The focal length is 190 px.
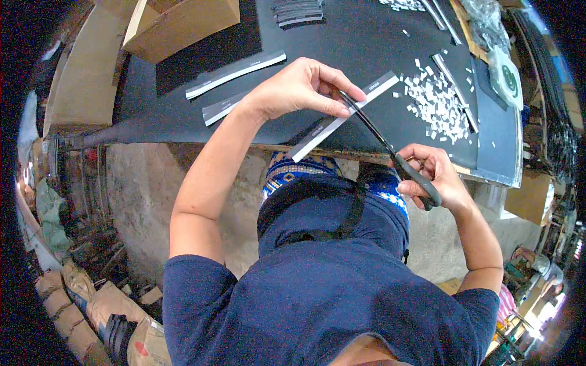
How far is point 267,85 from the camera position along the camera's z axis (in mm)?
190

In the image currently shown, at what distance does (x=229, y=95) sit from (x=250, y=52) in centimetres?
9.4

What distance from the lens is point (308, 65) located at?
18.8 cm

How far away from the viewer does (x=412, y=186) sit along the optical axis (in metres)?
0.195

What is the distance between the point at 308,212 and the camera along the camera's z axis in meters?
0.346

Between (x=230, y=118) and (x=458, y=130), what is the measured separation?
1.422ft

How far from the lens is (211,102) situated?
0.969 ft

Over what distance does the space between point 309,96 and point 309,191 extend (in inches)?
8.62

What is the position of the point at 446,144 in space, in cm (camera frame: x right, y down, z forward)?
(29.6, -7.5, 30.0)

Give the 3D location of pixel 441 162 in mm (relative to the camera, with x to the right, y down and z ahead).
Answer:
(180, -24, 194)

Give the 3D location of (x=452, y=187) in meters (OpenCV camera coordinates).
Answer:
(0.184, 0.008, 0.177)

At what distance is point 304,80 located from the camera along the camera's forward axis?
0.628 ft

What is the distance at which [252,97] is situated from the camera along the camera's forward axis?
0.194 metres

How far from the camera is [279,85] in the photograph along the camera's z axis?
0.616 ft

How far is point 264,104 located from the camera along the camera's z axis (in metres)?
0.195
